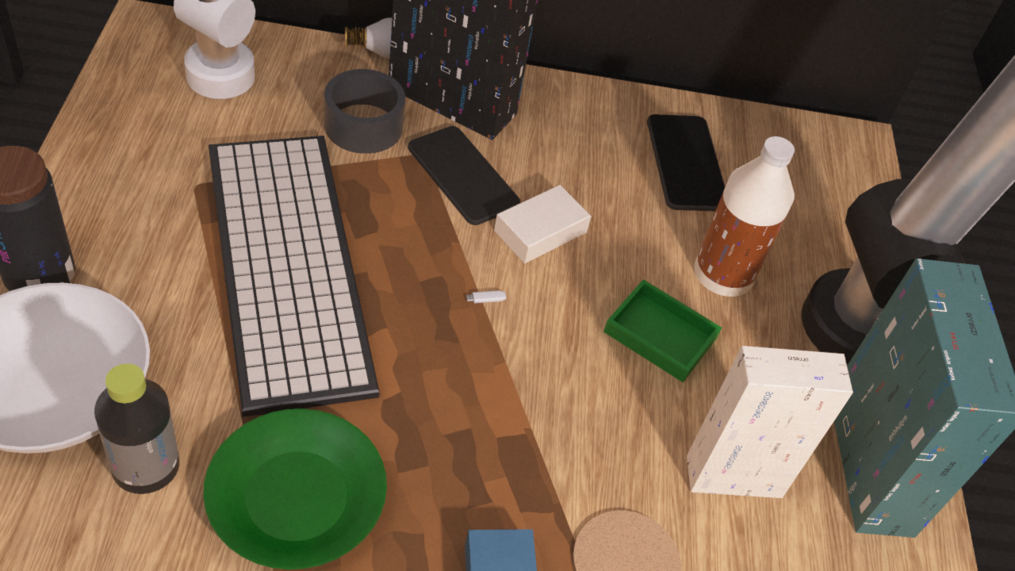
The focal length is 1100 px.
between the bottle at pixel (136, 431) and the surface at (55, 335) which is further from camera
The surface at (55, 335)

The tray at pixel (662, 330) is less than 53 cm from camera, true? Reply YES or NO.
NO

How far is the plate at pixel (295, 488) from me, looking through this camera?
99.7 cm

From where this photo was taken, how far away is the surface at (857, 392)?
107.6 cm

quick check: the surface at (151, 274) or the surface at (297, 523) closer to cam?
The surface at (297, 523)

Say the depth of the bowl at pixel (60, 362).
104.8 cm

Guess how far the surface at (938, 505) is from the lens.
100.3 cm

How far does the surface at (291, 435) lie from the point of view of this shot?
102.3 cm

